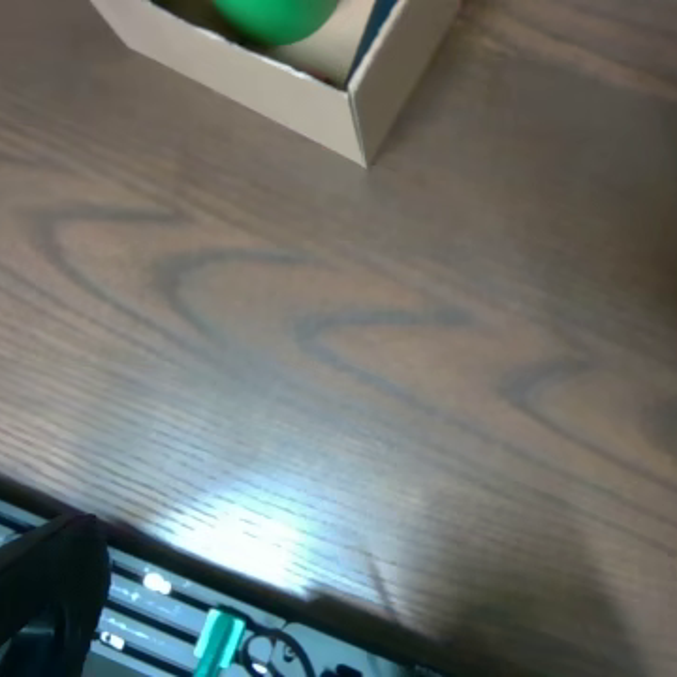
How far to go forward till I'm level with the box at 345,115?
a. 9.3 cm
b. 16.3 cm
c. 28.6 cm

c. 28.6 cm

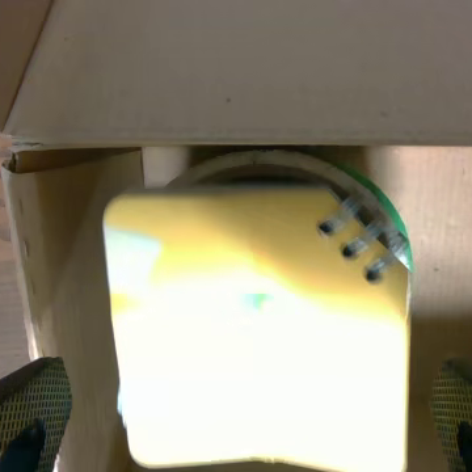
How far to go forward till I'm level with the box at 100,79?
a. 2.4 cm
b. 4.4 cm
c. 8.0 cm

b. 4.4 cm

